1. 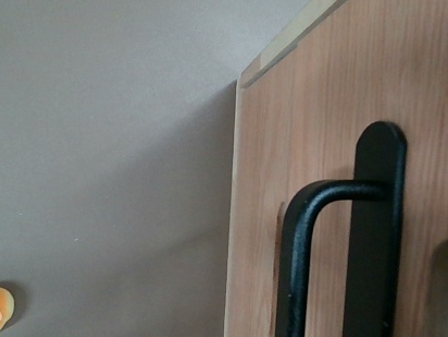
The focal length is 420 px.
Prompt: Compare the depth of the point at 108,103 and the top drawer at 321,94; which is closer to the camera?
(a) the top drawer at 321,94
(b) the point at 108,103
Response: (a) the top drawer at 321,94

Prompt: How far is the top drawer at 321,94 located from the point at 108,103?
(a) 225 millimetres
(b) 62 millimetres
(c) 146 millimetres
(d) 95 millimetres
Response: (a) 225 millimetres

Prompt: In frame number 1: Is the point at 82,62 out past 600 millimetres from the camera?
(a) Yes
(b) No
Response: (b) No

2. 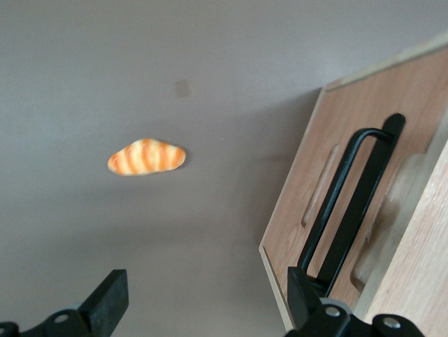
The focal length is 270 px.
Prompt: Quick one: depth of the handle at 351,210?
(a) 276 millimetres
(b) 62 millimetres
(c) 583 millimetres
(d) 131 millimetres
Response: (a) 276 millimetres

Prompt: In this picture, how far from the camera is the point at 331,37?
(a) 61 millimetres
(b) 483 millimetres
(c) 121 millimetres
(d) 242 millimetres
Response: (b) 483 millimetres

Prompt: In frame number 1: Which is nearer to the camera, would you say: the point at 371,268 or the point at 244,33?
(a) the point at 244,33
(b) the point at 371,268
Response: (b) the point at 371,268

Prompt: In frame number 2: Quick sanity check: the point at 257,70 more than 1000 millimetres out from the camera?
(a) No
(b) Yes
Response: (a) No

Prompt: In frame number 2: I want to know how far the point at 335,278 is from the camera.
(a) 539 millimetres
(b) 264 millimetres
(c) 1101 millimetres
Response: (b) 264 millimetres

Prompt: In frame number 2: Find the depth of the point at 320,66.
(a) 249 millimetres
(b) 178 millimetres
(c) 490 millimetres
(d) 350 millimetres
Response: (c) 490 millimetres

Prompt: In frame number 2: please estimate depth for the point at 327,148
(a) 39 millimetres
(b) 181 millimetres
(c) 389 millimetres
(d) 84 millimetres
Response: (c) 389 millimetres

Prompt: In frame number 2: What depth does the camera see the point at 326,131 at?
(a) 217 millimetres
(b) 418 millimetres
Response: (b) 418 millimetres

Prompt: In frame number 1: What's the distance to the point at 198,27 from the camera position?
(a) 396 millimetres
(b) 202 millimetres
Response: (a) 396 millimetres

